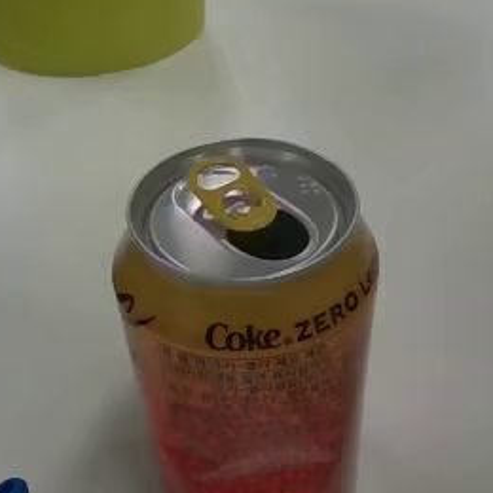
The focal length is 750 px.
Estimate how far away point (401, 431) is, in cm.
27.8
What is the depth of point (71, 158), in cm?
40.8
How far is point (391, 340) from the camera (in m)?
0.311
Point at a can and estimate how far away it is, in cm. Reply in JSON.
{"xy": [245, 306], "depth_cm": 16.5}
